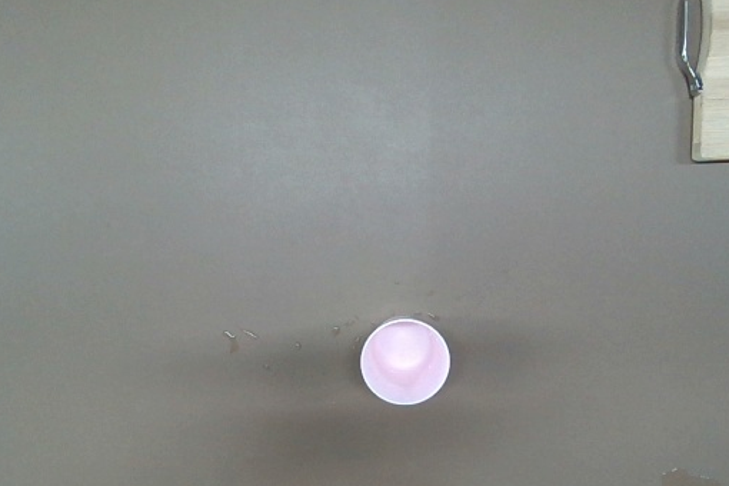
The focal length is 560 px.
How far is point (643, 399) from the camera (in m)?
0.56
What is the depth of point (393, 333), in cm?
53.8
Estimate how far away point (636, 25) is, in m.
0.51
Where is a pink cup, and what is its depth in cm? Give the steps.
Position in the image: (405, 360)
Opposite edges: (374, 331), (435, 392)
Size in the image = √((435 - 374)² + (392 - 331)²) = 86 px
Physical size ≈ 8.5 cm
Depth = focal length · physical size / size in the image = 560 · 8.5 / 86 = 55.3 cm
